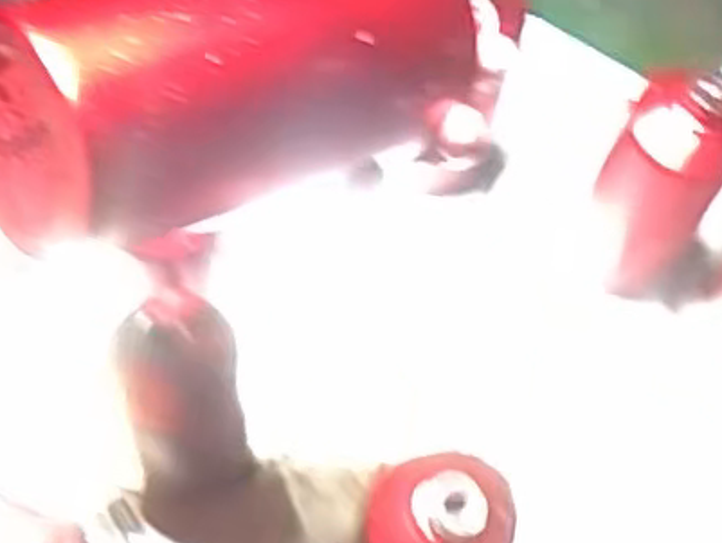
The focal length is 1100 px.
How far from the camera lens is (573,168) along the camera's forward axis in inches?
33.48

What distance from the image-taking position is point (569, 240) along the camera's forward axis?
0.854 meters

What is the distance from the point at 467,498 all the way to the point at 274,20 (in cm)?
27.5

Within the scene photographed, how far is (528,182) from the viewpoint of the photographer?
858 millimetres

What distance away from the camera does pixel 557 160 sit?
0.852 metres

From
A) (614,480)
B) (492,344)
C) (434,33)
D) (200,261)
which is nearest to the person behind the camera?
(434,33)

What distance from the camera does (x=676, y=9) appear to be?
5.974ft

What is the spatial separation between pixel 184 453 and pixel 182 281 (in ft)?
0.370

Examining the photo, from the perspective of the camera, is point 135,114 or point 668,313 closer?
point 135,114

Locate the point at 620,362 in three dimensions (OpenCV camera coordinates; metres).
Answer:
(0.194, 0.068, 0.824)

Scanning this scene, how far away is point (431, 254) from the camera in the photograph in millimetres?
888

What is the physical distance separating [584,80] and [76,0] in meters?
0.604

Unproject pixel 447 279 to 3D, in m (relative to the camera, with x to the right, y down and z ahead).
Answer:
(0.069, 0.007, 0.887)

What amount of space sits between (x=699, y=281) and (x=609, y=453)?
141mm

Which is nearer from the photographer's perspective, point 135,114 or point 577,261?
point 135,114

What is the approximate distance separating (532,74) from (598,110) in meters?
0.060

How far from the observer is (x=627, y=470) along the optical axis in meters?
0.785

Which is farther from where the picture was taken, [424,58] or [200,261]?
[200,261]

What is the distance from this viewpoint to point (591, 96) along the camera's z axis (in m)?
0.850

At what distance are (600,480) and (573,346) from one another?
0.109 metres

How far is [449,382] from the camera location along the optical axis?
875mm

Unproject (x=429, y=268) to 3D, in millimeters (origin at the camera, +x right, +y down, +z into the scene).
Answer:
(55, -2, 890)

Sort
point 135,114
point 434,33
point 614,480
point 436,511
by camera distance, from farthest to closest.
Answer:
point 614,480, point 436,511, point 434,33, point 135,114
